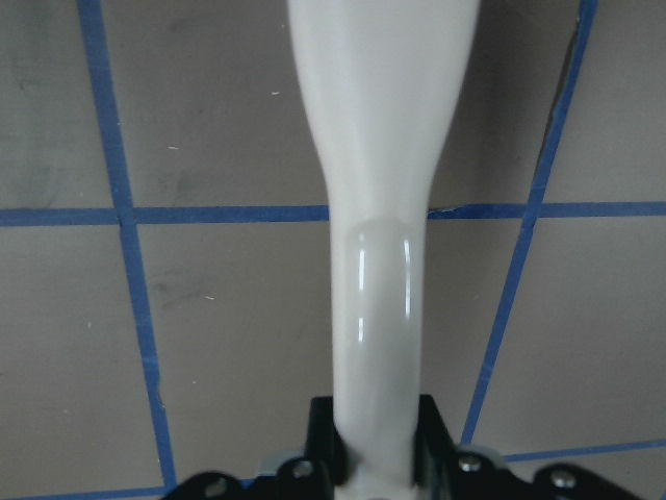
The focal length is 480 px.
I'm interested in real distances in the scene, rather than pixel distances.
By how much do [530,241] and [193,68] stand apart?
0.220m

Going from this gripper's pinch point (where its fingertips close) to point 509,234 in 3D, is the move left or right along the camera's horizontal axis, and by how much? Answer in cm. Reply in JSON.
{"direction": "right", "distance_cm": 9.6}

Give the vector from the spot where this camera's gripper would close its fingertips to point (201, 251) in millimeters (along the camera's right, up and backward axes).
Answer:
(-89, 58, -119)

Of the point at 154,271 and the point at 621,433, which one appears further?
the point at 621,433

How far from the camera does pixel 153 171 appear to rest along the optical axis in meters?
0.252

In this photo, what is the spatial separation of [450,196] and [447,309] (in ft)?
0.278

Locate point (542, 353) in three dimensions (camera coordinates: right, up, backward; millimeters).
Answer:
(155, -76, -360)

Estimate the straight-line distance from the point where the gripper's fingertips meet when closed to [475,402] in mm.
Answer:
246

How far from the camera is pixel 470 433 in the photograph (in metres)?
0.397

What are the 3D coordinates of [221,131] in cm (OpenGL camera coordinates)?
(-5.8, 6.1, -24.6)

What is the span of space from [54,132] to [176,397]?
0.618ft

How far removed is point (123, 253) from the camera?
27.3 centimetres

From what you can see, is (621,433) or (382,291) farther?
(621,433)

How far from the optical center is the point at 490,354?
0.353 metres

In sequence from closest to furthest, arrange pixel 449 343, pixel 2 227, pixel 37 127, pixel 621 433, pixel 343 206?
pixel 343 206
pixel 37 127
pixel 2 227
pixel 449 343
pixel 621 433

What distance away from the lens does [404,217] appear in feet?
0.376

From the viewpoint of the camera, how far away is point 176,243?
0.274 meters

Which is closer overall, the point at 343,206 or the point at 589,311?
the point at 343,206

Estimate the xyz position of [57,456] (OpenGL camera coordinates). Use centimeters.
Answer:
(-20.0, -14.8, -34.7)

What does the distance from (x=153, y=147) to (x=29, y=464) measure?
264mm

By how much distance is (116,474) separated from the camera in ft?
1.197

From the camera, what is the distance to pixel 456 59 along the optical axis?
4.23 inches

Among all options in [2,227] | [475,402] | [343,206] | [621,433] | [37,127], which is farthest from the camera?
[621,433]

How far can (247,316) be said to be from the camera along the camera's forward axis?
12.07 inches

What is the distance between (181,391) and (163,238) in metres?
0.119

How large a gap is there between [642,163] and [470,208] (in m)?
0.105

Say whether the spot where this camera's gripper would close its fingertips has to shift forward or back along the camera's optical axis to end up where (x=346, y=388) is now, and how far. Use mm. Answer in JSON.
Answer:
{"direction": "back", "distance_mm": 30}
